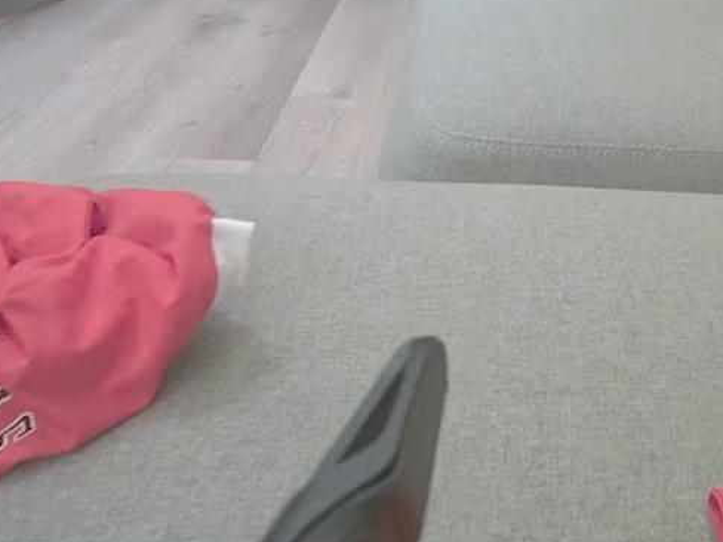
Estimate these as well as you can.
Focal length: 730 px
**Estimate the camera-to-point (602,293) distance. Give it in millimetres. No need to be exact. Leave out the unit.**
329

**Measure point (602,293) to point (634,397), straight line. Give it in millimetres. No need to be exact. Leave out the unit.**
73

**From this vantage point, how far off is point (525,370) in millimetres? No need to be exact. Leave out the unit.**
288

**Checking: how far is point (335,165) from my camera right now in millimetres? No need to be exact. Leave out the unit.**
1333

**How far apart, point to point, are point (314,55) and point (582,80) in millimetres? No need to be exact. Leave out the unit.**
1276

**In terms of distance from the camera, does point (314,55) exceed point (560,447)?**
Yes

